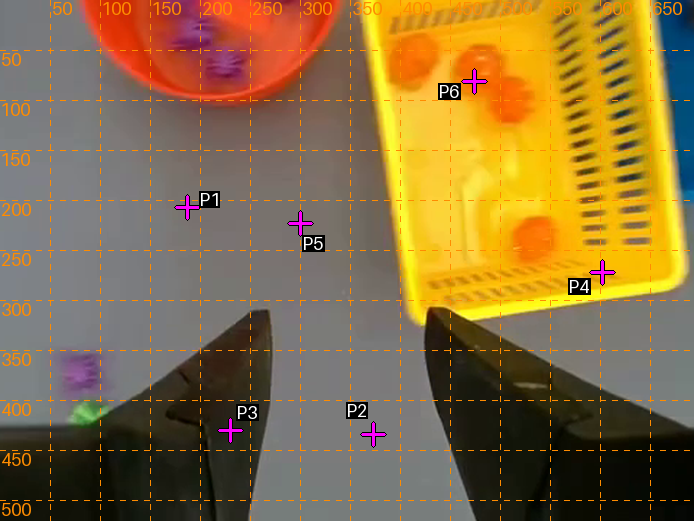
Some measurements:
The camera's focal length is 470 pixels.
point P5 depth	24cm
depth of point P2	25cm
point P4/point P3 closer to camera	point P3
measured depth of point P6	24cm
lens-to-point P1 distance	24cm
